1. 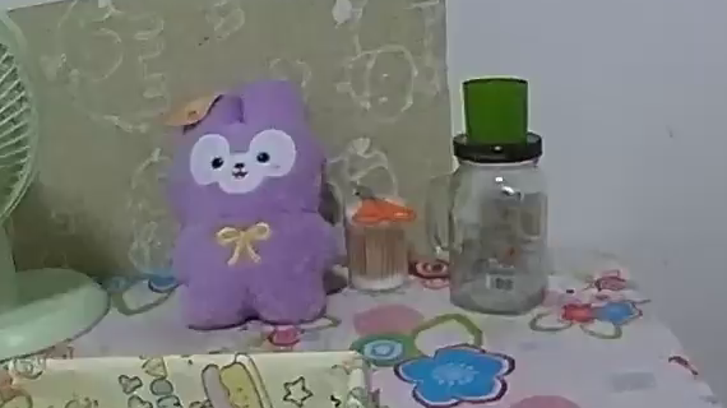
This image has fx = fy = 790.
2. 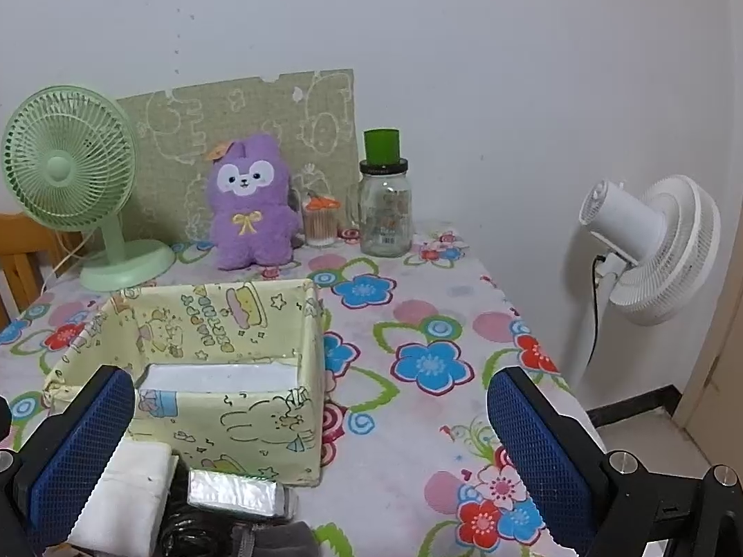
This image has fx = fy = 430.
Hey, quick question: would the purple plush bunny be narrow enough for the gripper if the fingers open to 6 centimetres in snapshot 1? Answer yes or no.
No.
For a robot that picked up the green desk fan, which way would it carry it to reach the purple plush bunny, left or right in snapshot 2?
right
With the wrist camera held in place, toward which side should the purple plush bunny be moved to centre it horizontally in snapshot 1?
right
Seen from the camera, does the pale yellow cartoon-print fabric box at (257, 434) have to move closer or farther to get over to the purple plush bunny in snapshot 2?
farther
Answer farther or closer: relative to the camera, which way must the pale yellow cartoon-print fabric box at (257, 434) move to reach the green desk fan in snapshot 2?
farther
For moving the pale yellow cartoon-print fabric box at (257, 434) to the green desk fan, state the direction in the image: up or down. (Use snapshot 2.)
up
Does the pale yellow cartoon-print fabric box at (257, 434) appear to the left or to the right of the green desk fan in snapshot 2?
right
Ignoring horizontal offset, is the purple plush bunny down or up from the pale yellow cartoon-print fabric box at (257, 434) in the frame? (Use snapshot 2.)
up
